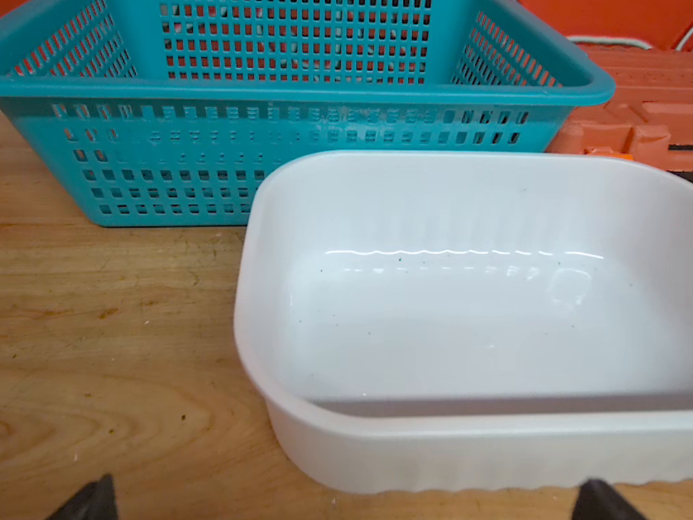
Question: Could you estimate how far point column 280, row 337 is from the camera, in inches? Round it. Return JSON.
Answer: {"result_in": 9}

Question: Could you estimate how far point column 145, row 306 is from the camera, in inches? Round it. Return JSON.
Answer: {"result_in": 10}

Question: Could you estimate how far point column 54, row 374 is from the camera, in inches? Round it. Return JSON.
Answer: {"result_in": 9}

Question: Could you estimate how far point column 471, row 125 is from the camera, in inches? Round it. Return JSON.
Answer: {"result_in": 10}

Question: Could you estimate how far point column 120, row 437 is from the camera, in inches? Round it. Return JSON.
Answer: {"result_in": 8}

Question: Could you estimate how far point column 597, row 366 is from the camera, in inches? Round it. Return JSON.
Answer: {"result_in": 9}

